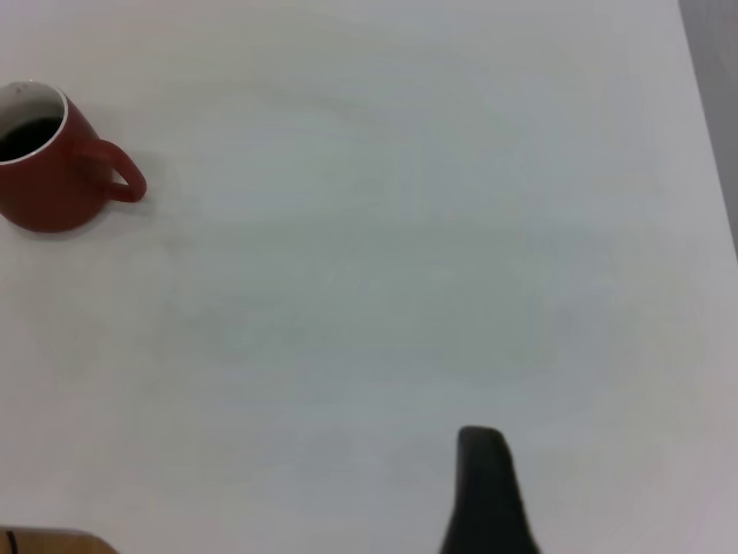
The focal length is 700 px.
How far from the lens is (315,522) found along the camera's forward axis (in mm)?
458

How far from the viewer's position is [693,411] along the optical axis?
487 mm

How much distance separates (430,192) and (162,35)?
304 mm

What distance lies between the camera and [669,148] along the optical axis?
0.59 metres

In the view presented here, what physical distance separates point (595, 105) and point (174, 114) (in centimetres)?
36.7

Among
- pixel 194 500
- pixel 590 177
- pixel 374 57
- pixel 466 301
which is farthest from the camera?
pixel 374 57

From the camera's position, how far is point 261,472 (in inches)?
18.65

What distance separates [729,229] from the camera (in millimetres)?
556

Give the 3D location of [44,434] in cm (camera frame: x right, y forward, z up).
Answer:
(-22.0, 48.9, -10.5)

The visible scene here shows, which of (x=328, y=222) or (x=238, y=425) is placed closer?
(x=238, y=425)

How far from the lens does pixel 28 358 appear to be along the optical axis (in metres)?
0.52

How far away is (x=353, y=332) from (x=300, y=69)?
10.47 inches

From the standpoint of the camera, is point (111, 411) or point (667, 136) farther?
point (667, 136)

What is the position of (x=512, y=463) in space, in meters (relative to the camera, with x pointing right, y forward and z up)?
(0.101, 0.473, -0.121)

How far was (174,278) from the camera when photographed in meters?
0.54

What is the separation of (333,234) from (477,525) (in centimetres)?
47.4

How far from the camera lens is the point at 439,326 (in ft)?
1.71

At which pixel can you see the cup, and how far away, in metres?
(52,172), 0.507 metres
